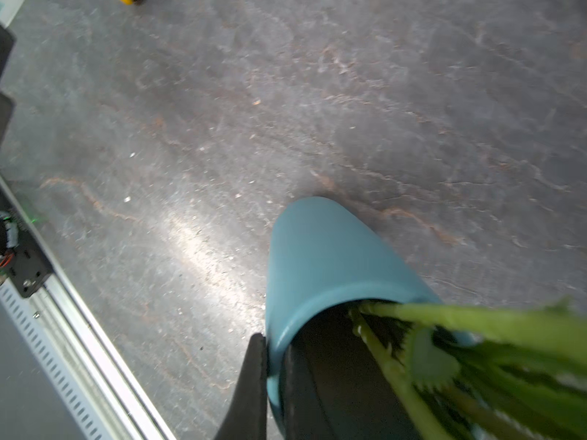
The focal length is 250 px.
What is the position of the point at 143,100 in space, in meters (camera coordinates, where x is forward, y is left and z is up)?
(0.320, 0.210, 0.155)

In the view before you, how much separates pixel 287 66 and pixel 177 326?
34.9 cm

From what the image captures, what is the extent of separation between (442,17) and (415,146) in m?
0.132

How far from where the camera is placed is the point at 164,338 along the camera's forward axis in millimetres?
332

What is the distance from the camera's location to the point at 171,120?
317mm

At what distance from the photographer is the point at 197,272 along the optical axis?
0.323m

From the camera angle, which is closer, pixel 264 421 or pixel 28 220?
pixel 264 421

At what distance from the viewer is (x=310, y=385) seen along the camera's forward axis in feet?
0.240

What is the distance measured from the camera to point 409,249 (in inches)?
11.58

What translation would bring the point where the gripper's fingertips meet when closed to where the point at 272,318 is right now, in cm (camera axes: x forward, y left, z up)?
(0.0, -0.1, 1.2)

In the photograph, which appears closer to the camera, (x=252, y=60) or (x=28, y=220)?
(x=252, y=60)

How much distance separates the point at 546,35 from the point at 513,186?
0.144 m

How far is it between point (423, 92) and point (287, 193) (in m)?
0.182

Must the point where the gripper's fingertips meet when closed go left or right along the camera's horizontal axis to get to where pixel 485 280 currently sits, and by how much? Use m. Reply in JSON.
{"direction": "right", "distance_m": 0.213}

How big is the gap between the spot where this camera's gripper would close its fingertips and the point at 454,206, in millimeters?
271

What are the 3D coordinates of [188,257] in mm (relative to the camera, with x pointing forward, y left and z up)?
(323, 143, -48)

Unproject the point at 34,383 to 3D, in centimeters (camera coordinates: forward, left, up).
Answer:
(35.9, 41.4, -24.4)

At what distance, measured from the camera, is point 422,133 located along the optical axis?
286mm

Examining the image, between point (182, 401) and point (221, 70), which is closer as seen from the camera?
point (221, 70)

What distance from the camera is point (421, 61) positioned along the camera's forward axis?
283 mm

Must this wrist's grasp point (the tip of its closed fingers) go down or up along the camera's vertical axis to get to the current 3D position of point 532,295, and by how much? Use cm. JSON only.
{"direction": "down", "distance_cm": 2.5}

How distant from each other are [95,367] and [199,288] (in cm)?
21.0

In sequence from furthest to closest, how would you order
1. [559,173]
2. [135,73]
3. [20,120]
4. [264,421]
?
[20,120], [135,73], [559,173], [264,421]

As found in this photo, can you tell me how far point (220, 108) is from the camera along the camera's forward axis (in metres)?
0.309

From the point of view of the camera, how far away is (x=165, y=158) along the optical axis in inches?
12.61

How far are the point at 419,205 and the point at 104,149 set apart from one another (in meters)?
0.425

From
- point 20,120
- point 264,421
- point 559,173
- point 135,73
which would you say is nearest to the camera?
point 264,421
